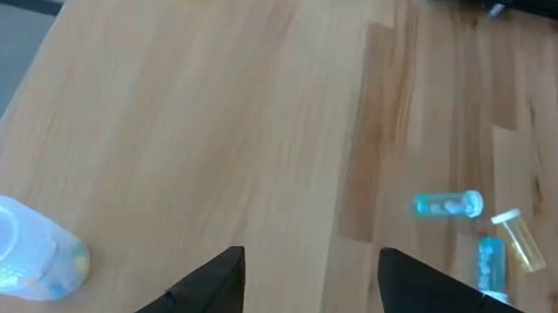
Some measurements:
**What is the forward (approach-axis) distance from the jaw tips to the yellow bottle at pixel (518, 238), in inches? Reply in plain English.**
The approach depth from the fingertips to the yellow bottle at pixel (518, 238) is about 10.0 in.

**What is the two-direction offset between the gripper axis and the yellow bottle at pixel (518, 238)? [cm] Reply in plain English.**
Aligning the claw with the yellow bottle at pixel (518, 238) in the end effector's frame takes 23.5 cm to the right and 11.3 cm down.

